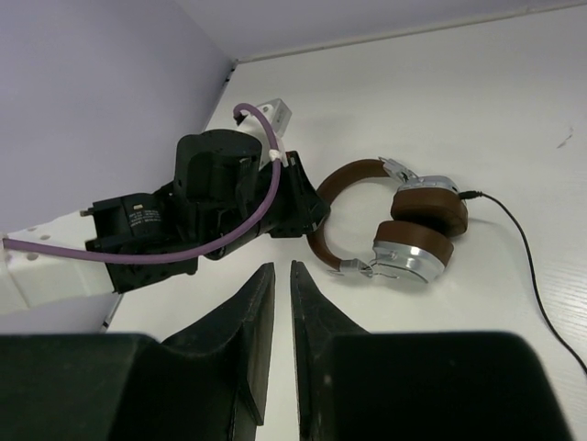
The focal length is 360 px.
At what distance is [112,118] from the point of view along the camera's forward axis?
703mm

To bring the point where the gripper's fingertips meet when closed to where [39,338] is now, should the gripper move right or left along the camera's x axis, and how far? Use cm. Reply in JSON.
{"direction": "left", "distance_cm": 1.9}

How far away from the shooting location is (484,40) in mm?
474

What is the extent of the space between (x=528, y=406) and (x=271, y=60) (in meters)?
0.807

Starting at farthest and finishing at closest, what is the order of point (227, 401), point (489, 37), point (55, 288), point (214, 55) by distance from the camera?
point (214, 55)
point (489, 37)
point (55, 288)
point (227, 401)

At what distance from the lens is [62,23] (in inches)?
24.32

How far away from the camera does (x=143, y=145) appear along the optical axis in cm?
75.7

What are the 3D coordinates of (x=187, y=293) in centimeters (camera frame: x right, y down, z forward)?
(-18.0, 11.7, 60.4)

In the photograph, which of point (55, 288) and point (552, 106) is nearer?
point (55, 288)

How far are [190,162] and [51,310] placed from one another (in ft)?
1.957

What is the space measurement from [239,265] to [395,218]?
269 millimetres

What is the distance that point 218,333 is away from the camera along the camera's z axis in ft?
0.257

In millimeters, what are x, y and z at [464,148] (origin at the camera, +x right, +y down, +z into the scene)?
(201, -89, 428)

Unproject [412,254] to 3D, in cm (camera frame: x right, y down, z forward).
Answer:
(11.2, 3.0, 34.7)

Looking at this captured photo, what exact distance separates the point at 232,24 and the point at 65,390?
2.765ft

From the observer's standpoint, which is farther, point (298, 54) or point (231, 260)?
point (298, 54)

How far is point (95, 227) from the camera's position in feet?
0.980

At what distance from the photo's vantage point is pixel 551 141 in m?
0.375

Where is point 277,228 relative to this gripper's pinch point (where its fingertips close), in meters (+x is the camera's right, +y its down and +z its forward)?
(-0.016, -0.013, 0.291)

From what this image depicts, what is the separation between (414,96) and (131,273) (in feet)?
1.392

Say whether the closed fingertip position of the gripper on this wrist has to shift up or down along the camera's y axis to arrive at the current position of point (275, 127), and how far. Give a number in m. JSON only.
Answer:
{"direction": "up", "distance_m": 0.122}

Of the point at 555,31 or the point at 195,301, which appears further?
the point at 195,301

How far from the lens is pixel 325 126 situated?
1.901 ft

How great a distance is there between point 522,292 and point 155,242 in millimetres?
335

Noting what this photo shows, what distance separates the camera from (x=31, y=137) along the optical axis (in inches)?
24.33

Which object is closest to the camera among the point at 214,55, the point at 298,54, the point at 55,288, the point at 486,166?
the point at 55,288

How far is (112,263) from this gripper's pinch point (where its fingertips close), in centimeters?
18.7
